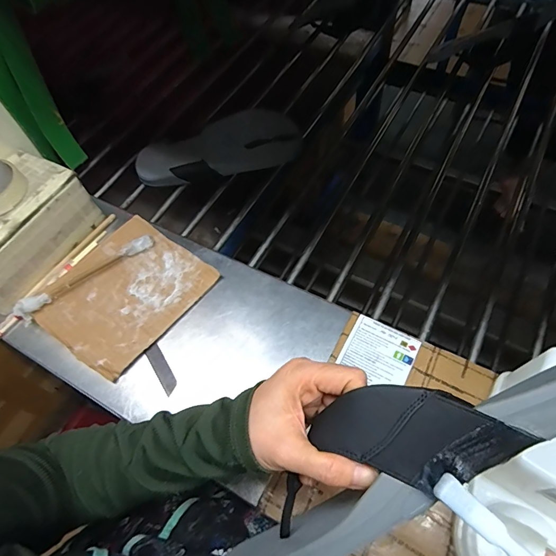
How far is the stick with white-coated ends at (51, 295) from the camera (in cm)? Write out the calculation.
Opposite edges: (14, 316), (150, 236)
Physical span: about 20.8 cm
Span in pixels = sqrt((150 - 14)^2 + (316 - 236)^2) = 158 px
Focal length: about 380 px
Depth = focal length * physical span / span in pixels = 380 * 20.8 / 158 = 50.0 cm
